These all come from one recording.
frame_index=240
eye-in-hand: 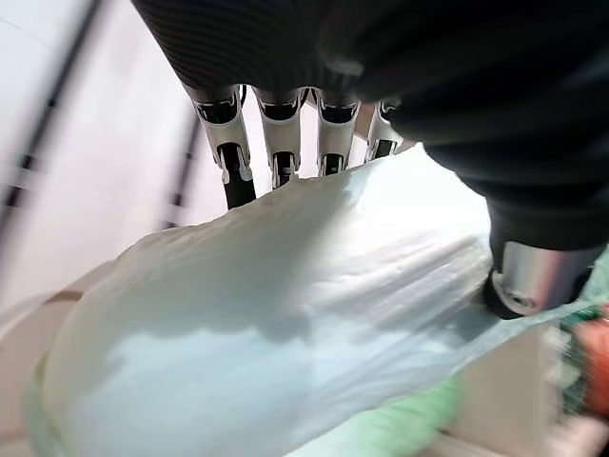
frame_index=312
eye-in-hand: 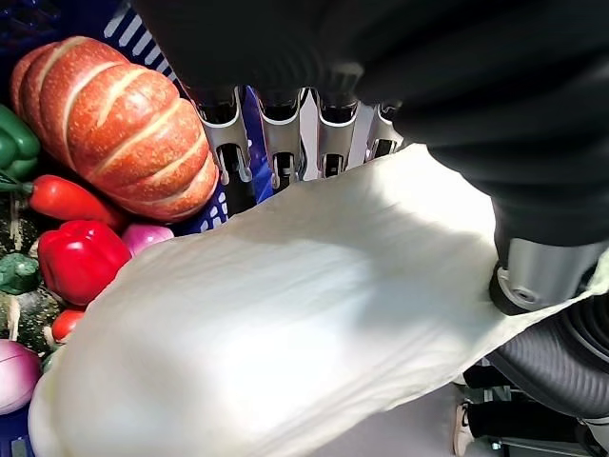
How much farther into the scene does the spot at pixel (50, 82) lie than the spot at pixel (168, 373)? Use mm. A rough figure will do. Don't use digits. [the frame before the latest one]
seventy millimetres
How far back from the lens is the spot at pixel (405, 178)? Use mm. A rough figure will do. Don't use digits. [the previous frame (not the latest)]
one hundred twelve millimetres
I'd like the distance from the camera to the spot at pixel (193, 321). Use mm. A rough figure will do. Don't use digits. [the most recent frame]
ninety-three millimetres
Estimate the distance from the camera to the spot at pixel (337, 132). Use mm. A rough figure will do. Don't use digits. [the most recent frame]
one hundred nineteen millimetres
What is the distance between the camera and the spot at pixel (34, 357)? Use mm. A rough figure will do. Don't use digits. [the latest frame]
two hundred ninety-eight millimetres
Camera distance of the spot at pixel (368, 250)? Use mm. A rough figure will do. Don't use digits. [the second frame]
one hundred eight millimetres
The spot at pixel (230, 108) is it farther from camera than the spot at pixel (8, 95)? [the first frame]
no
